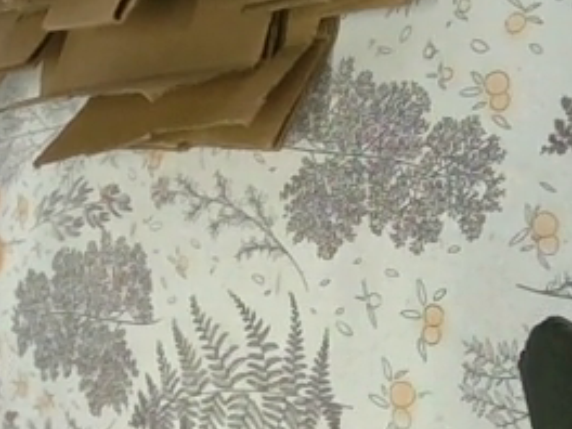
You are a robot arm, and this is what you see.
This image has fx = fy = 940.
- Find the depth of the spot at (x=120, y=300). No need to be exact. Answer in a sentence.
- Seen from the camera, the spot at (x=120, y=300) lies at a depth of 54 cm.
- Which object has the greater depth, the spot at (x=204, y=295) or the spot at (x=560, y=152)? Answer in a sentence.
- Ranking the spot at (x=204, y=295) and the spot at (x=560, y=152) by depth, the farther comes out as the spot at (x=204, y=295).
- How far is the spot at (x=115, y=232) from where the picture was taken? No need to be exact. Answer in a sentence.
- Seen from the camera, the spot at (x=115, y=232) lies at a depth of 54 cm.
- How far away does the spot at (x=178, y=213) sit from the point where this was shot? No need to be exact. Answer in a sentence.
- Along the camera's viewing axis, the spot at (x=178, y=213) is 50 cm out.
